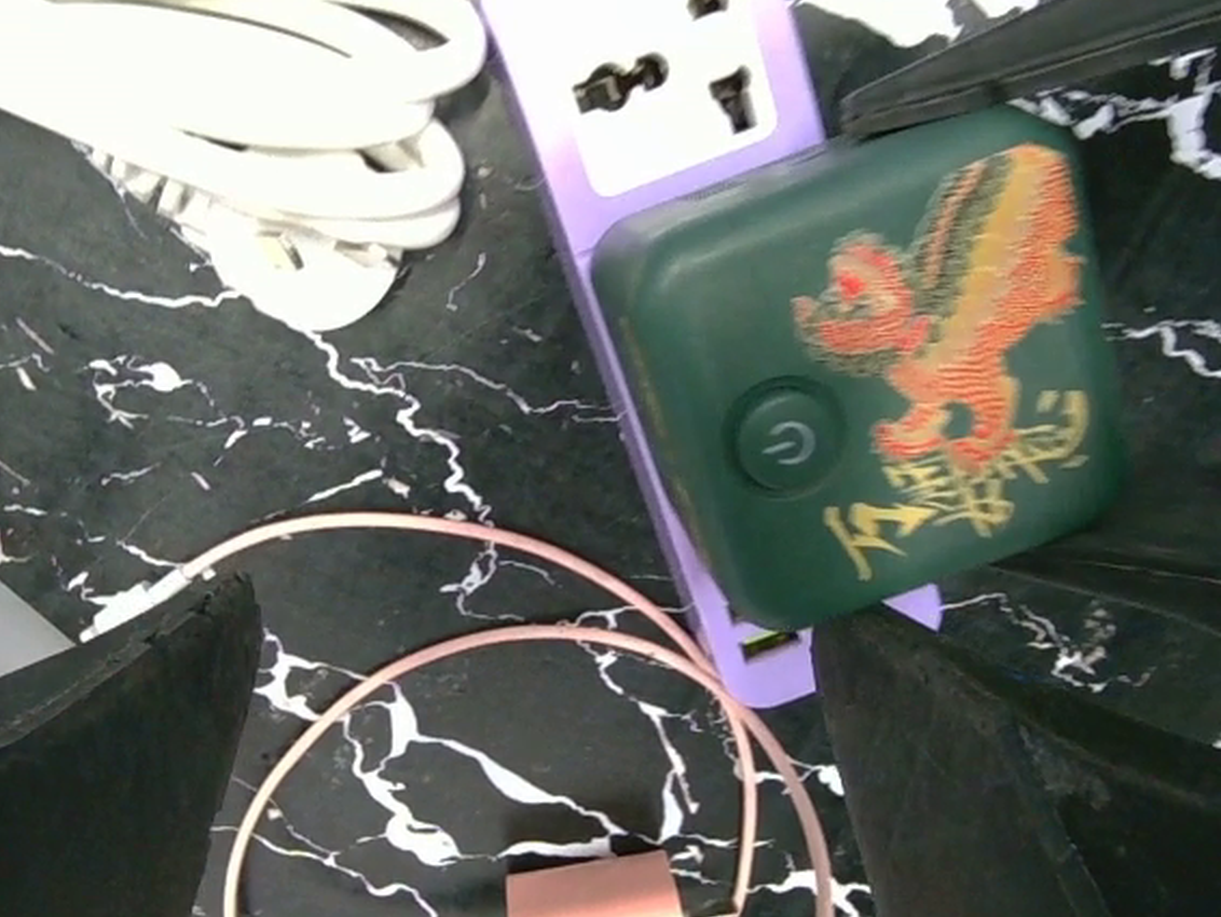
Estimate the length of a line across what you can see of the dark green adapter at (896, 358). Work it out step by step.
Real size ≈ 5.8 cm
Opposite edges: (652, 444), (1099, 287)
Size in the image = √((1099 − 652)² + (444 − 287)²) = 474 px
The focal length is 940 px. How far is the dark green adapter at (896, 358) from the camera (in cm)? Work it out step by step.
Depth = focal length × real size / size in the image = 940 × 5.8 / 474 = 11.5 cm
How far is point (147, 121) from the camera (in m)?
0.15
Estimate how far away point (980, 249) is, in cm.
10.9
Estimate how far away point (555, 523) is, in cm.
21.4
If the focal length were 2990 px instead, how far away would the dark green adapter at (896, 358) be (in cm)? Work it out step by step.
Depth = focal length × real size / size in the image = 2990 × 5.8 / 474 = 36.6 cm
